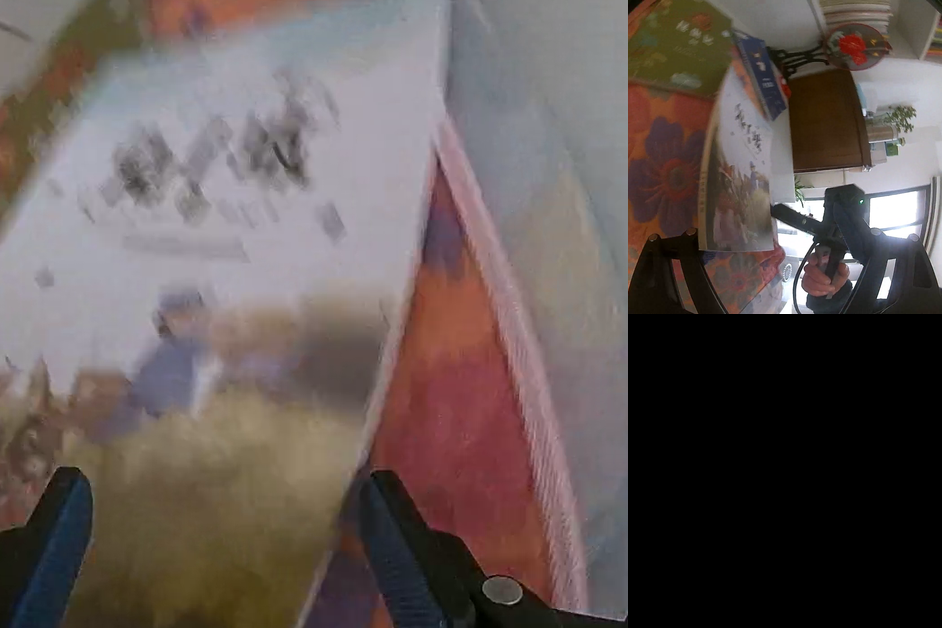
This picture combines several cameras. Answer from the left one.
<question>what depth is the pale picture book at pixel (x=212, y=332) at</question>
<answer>0.150 metres</answer>
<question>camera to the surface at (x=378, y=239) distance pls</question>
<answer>0.143 metres</answer>
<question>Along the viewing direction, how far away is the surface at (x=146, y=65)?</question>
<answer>0.231 metres</answer>
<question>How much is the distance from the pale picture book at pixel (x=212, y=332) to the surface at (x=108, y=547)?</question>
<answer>0.066 metres</answer>
